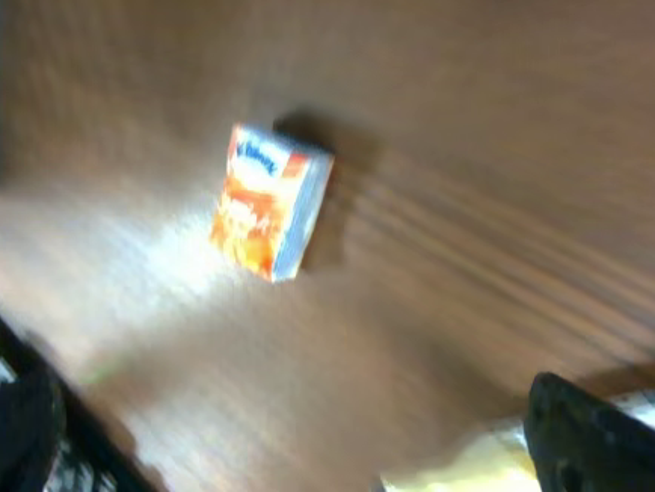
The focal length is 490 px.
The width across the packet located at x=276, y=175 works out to 5.3 cm.
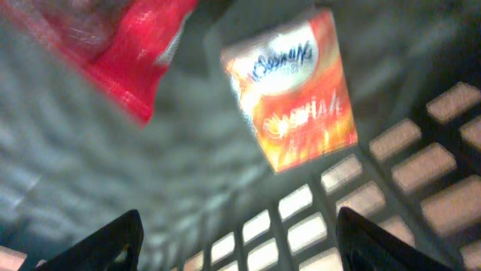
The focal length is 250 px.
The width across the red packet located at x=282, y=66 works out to 5.1 cm.
